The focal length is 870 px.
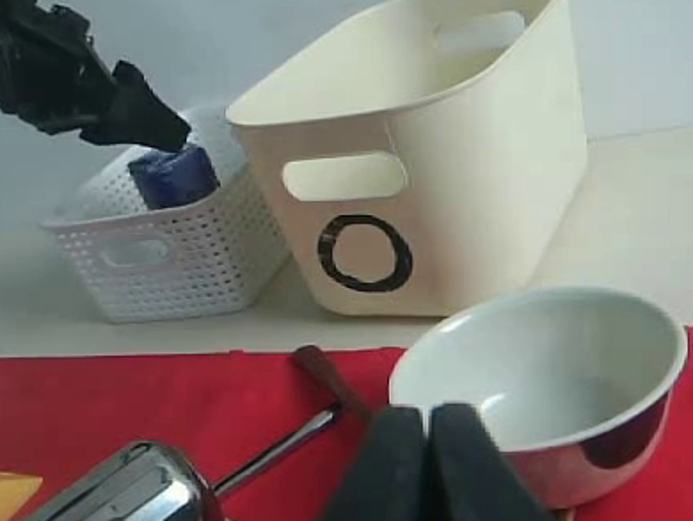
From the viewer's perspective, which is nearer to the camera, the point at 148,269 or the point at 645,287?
the point at 645,287

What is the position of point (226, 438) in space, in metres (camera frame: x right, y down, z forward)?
(-0.067, 0.100, 0.506)

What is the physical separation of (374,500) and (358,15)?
0.64m

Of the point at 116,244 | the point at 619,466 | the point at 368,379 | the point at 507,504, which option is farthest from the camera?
the point at 116,244

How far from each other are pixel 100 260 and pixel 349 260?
21.4cm

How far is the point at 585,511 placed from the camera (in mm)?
369

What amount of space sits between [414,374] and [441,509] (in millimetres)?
317

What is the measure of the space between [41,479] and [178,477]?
0.568 feet

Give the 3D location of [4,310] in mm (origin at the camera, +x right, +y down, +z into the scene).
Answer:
(-299, 43, 801)

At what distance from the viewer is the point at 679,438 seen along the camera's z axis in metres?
0.39

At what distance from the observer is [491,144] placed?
49.2cm

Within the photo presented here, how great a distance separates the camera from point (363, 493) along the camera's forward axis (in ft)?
0.30

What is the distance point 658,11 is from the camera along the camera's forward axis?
2.144 ft

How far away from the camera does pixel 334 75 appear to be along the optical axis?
0.65 metres

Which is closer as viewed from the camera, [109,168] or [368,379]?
[368,379]

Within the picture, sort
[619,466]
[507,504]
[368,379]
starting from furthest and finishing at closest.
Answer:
[368,379] > [619,466] > [507,504]

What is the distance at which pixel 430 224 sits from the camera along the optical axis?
506mm

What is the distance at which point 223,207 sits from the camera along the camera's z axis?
0.62 metres

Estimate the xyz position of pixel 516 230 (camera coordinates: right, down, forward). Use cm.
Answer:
(10.4, -1.8, 52.9)

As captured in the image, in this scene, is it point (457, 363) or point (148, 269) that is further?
point (148, 269)

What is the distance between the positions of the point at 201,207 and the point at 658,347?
1.127ft

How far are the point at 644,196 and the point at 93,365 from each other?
15.99 inches

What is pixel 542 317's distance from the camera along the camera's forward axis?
418 millimetres
